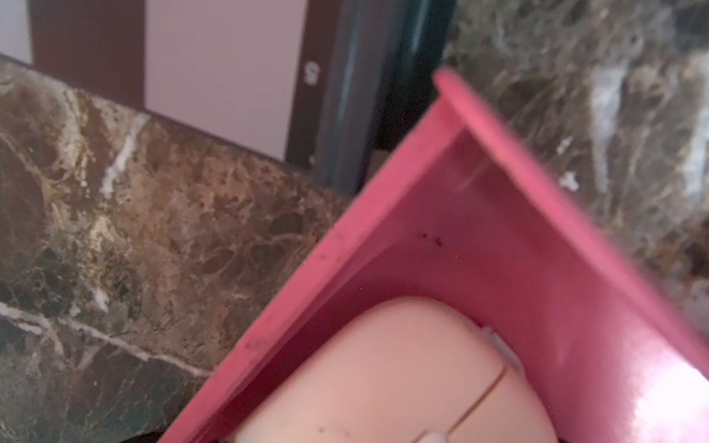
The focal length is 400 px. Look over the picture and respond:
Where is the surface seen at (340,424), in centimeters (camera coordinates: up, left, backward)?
(-4.1, 0.3, -8.6)

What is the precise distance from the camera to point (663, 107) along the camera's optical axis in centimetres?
7.3

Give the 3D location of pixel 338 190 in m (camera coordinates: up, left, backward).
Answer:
(0.005, 0.002, -0.064)

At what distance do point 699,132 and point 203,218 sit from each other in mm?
124

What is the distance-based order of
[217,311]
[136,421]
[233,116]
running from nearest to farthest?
1. [233,116]
2. [217,311]
3. [136,421]

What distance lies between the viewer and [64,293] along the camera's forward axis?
0.16 meters

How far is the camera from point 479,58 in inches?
3.29

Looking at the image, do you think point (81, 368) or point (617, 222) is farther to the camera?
point (81, 368)

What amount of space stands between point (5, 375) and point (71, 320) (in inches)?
2.69

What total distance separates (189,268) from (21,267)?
3.38 inches

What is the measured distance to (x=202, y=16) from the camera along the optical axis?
0.07 metres

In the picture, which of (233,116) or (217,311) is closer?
(233,116)

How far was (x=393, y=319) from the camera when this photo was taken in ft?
0.28

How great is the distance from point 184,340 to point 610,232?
135mm

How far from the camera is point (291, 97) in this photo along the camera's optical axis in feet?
0.21

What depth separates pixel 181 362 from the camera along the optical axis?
0.15m

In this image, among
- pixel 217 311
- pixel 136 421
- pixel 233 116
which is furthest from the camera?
pixel 136 421

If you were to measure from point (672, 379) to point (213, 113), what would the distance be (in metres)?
0.11

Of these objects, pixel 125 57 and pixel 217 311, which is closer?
pixel 125 57

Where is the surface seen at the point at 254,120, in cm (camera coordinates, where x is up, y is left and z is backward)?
(1.5, 1.6, -6.6)

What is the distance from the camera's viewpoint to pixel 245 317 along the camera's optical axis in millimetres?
130

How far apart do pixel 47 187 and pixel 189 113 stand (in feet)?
0.36

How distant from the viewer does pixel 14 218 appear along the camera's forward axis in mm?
161
